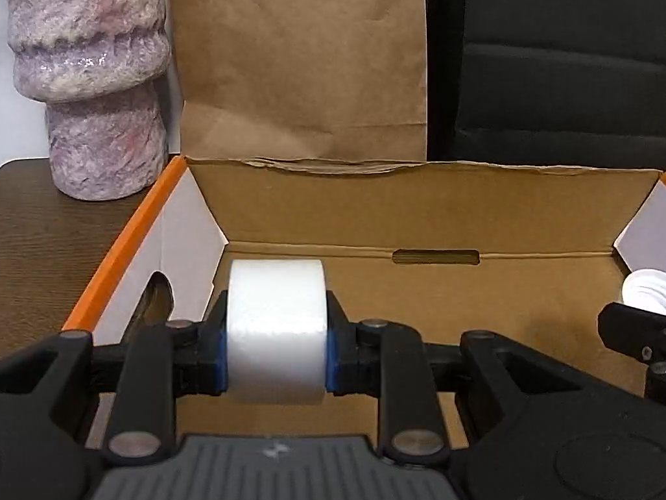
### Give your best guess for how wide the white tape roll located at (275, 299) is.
The white tape roll located at (275, 299) is approximately 2.4 centimeters in width.

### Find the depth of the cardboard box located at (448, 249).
The depth of the cardboard box located at (448, 249) is 30.4 centimeters.

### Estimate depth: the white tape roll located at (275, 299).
The camera is separated from the white tape roll located at (275, 299) by 11.6 centimeters.

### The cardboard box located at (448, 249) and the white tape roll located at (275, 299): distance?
The Euclidean distance from the cardboard box located at (448, 249) to the white tape roll located at (275, 299) measures 22.0 centimeters.

